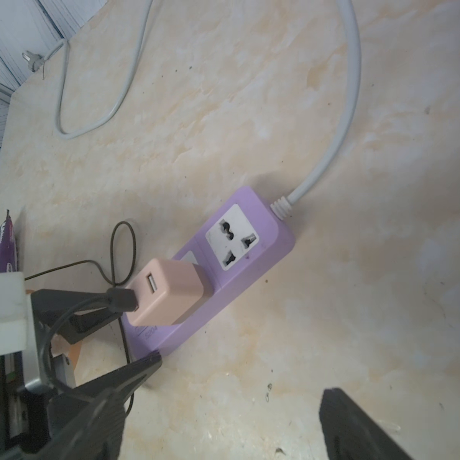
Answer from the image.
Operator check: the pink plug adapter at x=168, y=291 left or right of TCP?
left

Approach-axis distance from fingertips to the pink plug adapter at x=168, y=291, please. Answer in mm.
66

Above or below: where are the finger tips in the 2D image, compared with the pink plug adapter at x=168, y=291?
below

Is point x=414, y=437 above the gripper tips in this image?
no

